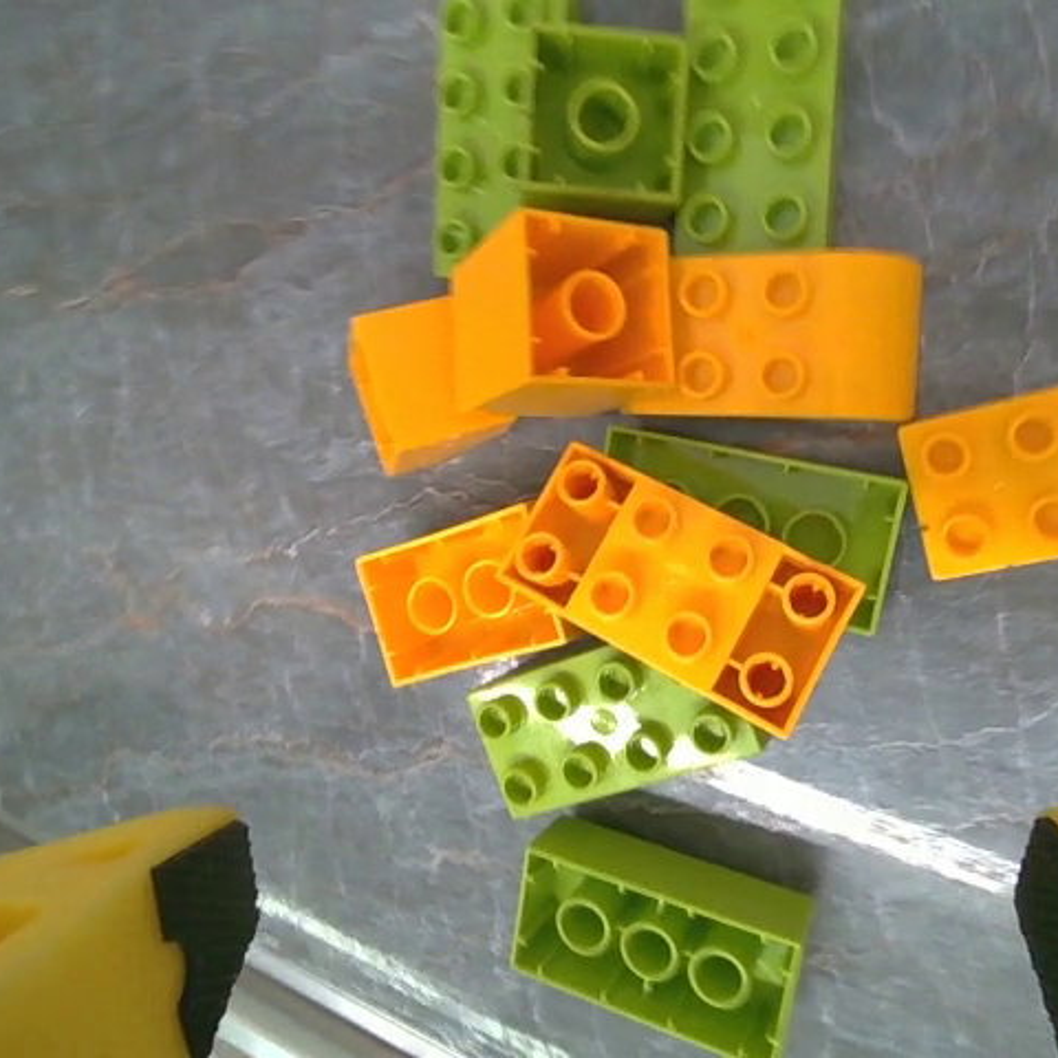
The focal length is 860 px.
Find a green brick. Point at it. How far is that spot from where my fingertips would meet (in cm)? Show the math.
Where the fingertips would meet: at (636, 845), depth: about 9.3 cm
Green brick: at (679, 942), depth: about 18.7 cm
Ahead = object depth - fingertip depth = 18.7 - 9.3 = 9.4 cm
Right of the fingertips: about 1.0 cm
Down from the fingertips: about 5.7 cm
Total distance = sqrt(ahead^2 + right^2 + down^2) = sqrt(9.4^2 + 1.0^2 + 5.7^2) = 11.0 cm
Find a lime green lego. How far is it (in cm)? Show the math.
Position in the image: (763, 93)
Edge pixels: (689, 124), (837, 131)
Size in pixels = sqrt((837 - 689)^2 + (131 - 124)^2) = 148 px
Physical size: about 3.0 cm
Distance = focal length * physical size / size in pixels = 860 * 3.0 / 148 = 17.4 cm
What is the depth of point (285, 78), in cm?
22.5
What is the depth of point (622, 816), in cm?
21.1
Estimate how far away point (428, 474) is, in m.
0.221
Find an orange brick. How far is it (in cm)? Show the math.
Position in the image: (999, 472)
Edge pixels: (982, 407), (1020, 563)
Size in pixels = sqrt((1020 - 982)^2 + (563 - 407)^2) = 161 px
Physical size: about 3.1 cm
Distance = focal length * physical size / size in pixels = 860 * 3.1 / 161 = 16.6 cm
